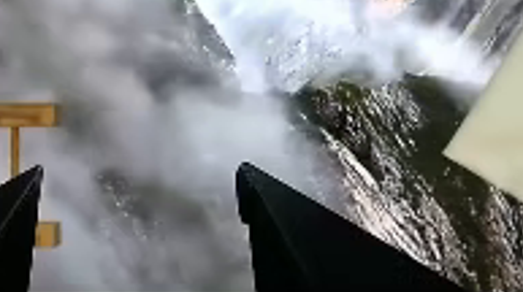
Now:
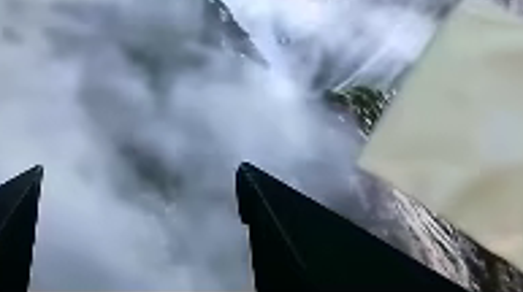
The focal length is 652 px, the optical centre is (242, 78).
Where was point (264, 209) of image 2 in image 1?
on the gripper
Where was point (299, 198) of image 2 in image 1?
on the gripper
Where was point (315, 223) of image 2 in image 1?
on the gripper
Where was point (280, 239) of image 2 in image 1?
on the gripper
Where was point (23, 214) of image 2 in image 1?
on the gripper
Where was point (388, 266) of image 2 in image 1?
on the gripper
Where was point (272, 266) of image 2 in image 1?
on the gripper
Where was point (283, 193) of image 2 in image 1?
on the gripper
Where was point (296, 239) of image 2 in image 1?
on the gripper
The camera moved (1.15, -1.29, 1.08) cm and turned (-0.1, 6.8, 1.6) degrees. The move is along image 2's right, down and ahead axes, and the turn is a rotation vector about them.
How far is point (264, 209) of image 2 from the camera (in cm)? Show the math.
In image 1: it moves with the camera, so can't triangulate
Depth by eye ≈ 13.8 cm
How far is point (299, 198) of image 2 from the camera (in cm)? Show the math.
In image 1: it moves with the camera, so can't triangulate
Depth by eye ≈ 14.0 cm
